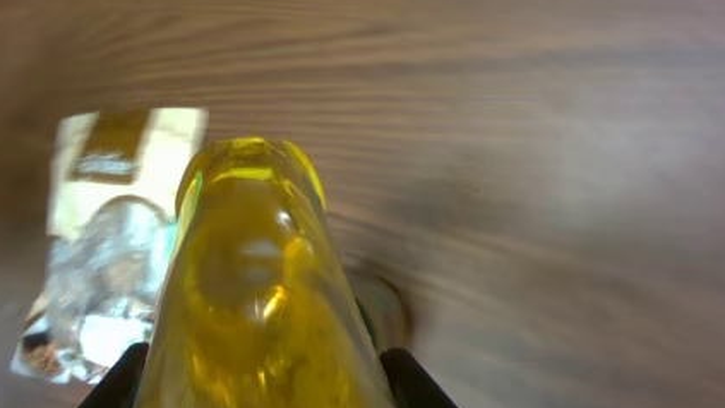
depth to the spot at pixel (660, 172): 0.306 m
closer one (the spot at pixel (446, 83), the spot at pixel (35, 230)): The spot at pixel (446, 83)
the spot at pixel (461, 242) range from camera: 0.342 m
